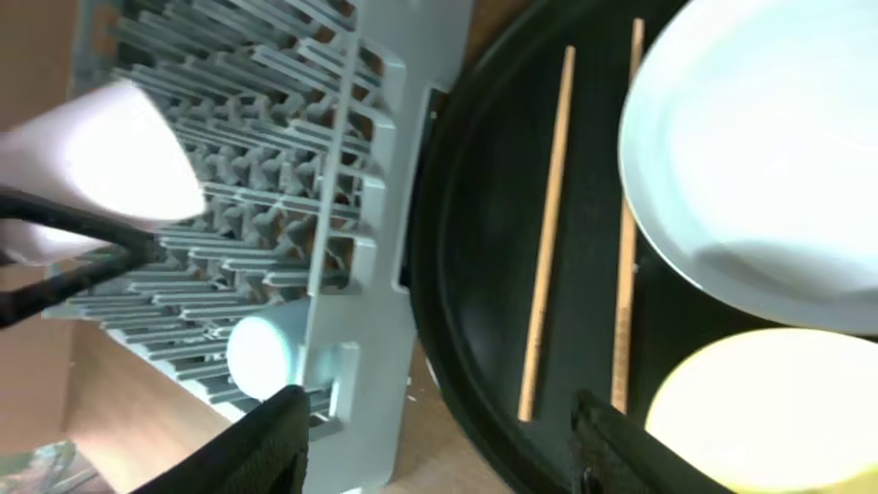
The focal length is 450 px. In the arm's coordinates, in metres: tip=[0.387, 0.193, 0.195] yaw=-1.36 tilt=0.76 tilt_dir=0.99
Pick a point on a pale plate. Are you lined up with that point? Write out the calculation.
Pale plate: at (768, 151)
Going straight down, the gripper lands at: (624, 332)
Error right in the picture ~ 0.072 m
Error up in the picture ~ 0.096 m
Picture right, in the arm's axes = (cos(yaw), sin(yaw)) = (cos(-1.36), sin(-1.36)) = (0.209, -0.978)
Picture up, in the arm's axes = (-sin(yaw), cos(yaw)) = (0.978, 0.209)
Move = error right * picture right + error up * picture up = 0.072 * (0.209, -0.978) + 0.096 * (0.978, 0.209) = (0.109, -0.050) m
Target = tip + move = (0.387, 0.193) + (0.109, -0.050) = (0.496, 0.143) m
Distance to move = sqrt(0.109**2 + (-0.050)**2) = 0.120 m
Lined up (within 0.02 m)? 0.120 >= 0.02, so no
